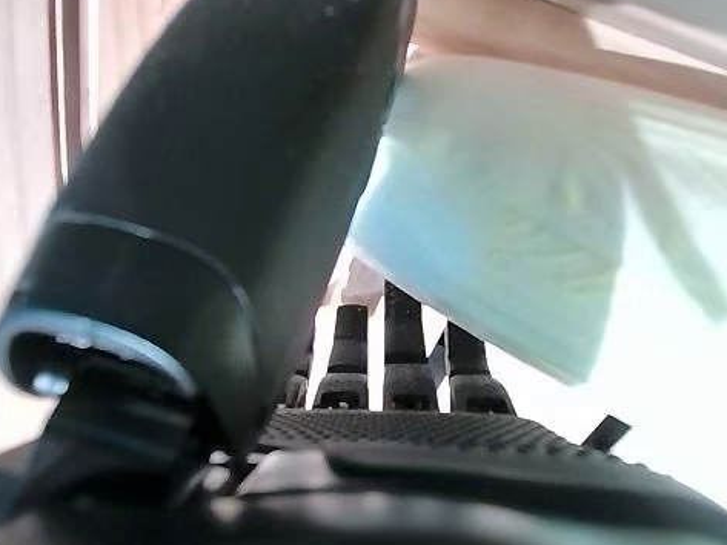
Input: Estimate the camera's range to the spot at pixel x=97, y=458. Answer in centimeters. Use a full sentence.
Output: The range from the camera to the spot at pixel x=97, y=458 is 5.0 cm.
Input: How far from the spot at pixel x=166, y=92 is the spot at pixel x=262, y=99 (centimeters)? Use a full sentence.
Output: distance from the spot at pixel x=262, y=99 to the spot at pixel x=166, y=92 is roughly 1.2 cm
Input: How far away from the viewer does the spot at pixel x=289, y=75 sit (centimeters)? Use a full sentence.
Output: Looking through the camera, the spot at pixel x=289, y=75 is about 6.8 cm away.
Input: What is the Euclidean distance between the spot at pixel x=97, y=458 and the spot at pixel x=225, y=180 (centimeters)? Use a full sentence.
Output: The actual distance between the spot at pixel x=97, y=458 and the spot at pixel x=225, y=180 is close to 3.4 cm.
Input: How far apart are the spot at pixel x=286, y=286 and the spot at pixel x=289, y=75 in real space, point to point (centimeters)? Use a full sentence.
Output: Taking depth into account, the spot at pixel x=286, y=286 and the spot at pixel x=289, y=75 are 3.1 cm apart.
